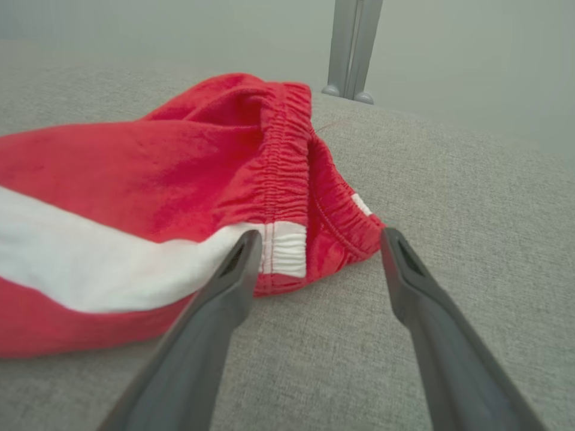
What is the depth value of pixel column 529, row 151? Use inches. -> 9.8
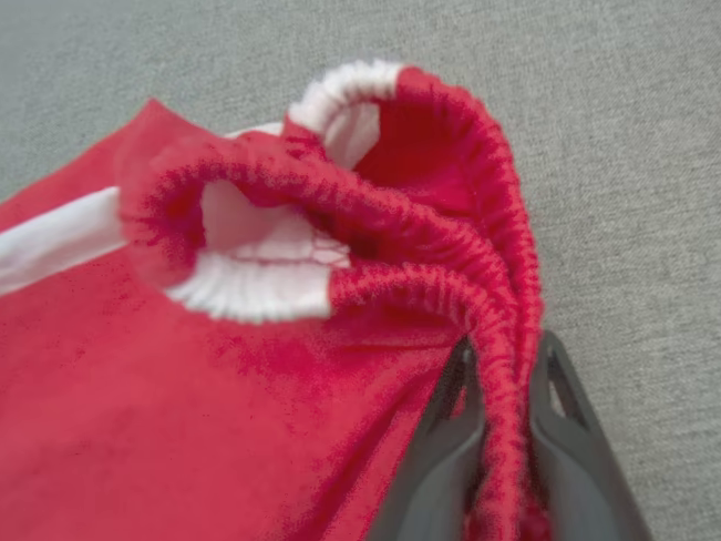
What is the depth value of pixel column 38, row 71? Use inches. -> 10.6
